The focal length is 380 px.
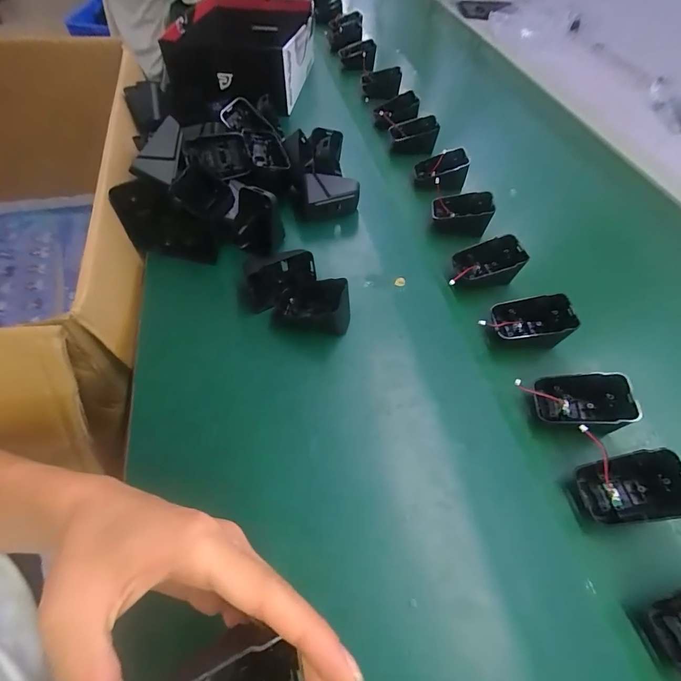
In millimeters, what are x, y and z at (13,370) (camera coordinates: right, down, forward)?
(-250, 23, 293)

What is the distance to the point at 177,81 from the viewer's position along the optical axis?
0.557 meters

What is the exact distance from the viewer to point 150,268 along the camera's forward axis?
16.37 inches

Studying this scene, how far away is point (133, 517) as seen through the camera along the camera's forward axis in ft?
0.586

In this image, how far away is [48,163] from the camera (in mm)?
664

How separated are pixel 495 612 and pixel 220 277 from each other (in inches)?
14.36

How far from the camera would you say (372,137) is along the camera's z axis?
2.009ft

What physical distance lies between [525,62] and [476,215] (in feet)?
2.517

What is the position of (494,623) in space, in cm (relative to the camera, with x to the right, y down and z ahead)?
(9.5, 17.5, 23.7)

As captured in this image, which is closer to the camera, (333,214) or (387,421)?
(387,421)

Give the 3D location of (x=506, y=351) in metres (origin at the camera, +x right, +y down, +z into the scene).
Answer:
(0.158, 0.011, 0.365)

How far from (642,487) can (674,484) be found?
1.8 centimetres

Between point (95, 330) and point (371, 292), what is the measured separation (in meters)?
0.252

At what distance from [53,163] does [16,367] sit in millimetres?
553

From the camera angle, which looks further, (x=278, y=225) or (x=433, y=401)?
(x=278, y=225)

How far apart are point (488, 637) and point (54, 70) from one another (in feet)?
2.663

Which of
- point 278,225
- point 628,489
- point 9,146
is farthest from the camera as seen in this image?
point 9,146

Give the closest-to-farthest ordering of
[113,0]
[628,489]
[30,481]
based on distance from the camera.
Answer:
[30,481], [628,489], [113,0]

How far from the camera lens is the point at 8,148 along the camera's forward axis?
0.649 metres

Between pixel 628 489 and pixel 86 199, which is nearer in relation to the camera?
pixel 628 489

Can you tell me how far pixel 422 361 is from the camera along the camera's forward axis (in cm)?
35.1

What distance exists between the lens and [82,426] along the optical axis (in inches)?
12.79

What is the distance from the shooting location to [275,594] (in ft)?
0.510
